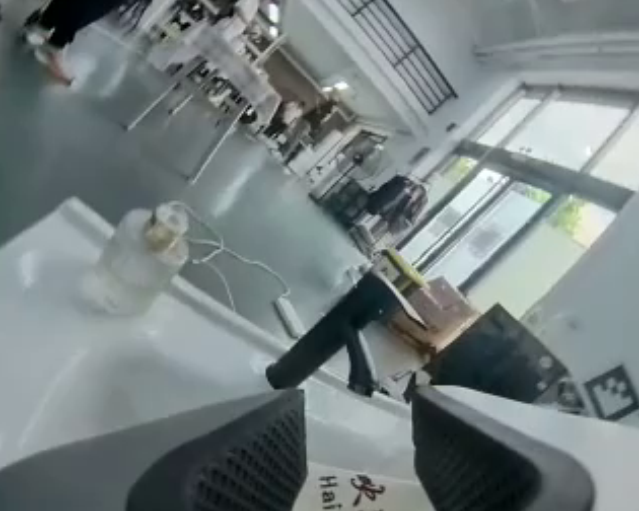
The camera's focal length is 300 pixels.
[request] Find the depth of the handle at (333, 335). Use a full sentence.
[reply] The handle at (333, 335) is at a depth of 12.6 inches.
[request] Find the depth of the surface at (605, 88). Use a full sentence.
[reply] The surface at (605, 88) is at a depth of 113.3 inches.
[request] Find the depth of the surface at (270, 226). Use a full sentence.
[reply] The surface at (270, 226) is at a depth of 92.1 inches.
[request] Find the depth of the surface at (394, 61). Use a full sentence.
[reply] The surface at (394, 61) is at a depth of 197.8 inches.
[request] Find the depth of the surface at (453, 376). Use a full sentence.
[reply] The surface at (453, 376) is at a depth of 63.3 inches.
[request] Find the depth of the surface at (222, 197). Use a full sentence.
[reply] The surface at (222, 197) is at a depth of 79.4 inches.
